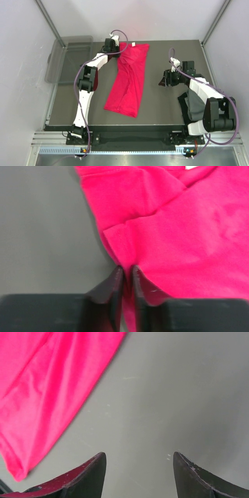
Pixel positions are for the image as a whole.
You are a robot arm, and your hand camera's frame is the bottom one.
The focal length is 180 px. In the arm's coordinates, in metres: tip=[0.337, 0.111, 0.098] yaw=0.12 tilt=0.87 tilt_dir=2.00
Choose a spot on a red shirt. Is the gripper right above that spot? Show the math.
Red shirt: at (50, 382)
Where the gripper would land: (162, 444)
Offset right in the picture ≈ -0.176 m
Offset up in the picture ≈ 0.090 m
Picture right, in the arm's axes = (cos(yaw), sin(yaw)) = (cos(0.12), sin(0.12)) = (0.993, 0.120)
Picture up, in the arm's axes = (-sin(yaw), cos(yaw)) = (-0.120, 0.993)
Move = offset right × picture right + offset up × picture up = -0.176 × (0.993, 0.120) + 0.090 × (-0.120, 0.993) = (-0.186, 0.068) m
New position = tip + move = (0.337, 0.111) + (-0.186, 0.068) = (0.151, 0.179) m
Length of the move = √((-0.186)² + 0.068²) = 0.198 m
Lined up (within 0.02 m)? 0.198 ≥ 0.02, so no
